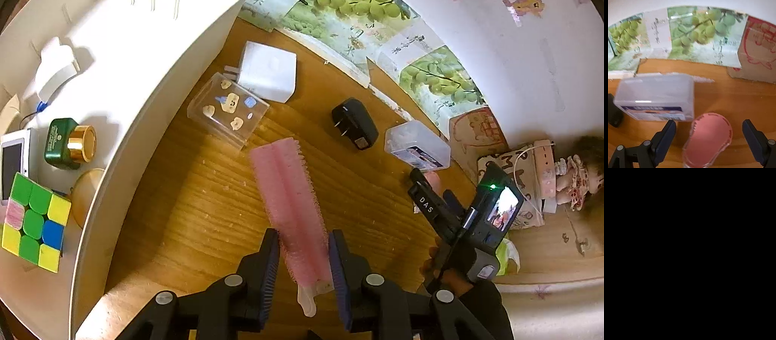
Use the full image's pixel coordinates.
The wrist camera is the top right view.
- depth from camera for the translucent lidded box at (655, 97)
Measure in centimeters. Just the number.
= 8.6
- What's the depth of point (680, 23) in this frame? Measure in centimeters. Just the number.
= 19.0
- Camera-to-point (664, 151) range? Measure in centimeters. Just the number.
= 7.5
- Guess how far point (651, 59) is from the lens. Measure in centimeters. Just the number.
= 22.4
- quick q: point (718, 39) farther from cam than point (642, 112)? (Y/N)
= Y
